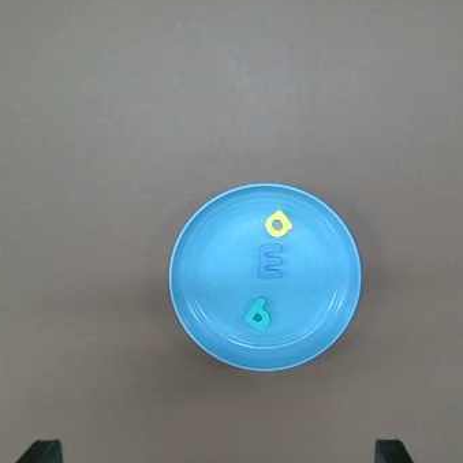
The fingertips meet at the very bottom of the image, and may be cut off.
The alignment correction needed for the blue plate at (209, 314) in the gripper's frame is 1.5 inches left and 1.6 inches down.
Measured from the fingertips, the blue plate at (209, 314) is 15.8 inches away.
